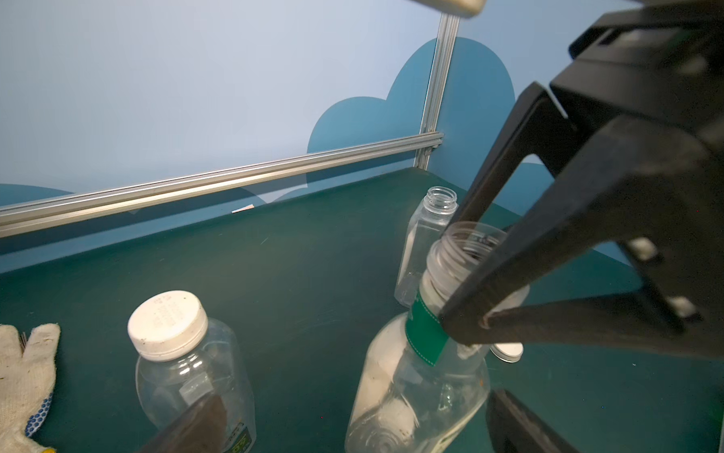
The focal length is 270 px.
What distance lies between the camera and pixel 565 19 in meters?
0.543

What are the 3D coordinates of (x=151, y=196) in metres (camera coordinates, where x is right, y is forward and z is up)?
(-0.350, 0.445, 0.046)

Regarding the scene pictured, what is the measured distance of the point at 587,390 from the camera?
0.313 m

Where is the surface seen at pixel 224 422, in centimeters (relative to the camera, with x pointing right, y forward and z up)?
(-4.6, 8.6, -6.1)

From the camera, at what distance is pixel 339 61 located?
23.22 inches

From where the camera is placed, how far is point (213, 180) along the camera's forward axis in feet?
1.614

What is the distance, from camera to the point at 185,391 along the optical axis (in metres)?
0.148

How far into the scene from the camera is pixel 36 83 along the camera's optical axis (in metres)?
0.356

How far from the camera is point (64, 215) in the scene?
385 millimetres

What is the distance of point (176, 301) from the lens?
6.11 inches

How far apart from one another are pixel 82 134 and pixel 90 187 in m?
0.078

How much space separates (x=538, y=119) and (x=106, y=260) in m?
0.556

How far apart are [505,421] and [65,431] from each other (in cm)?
37.3

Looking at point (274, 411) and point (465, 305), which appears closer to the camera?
point (465, 305)

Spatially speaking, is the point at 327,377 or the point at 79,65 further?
the point at 79,65

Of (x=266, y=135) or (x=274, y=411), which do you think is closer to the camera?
(x=274, y=411)

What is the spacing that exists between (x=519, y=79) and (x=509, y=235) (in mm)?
683
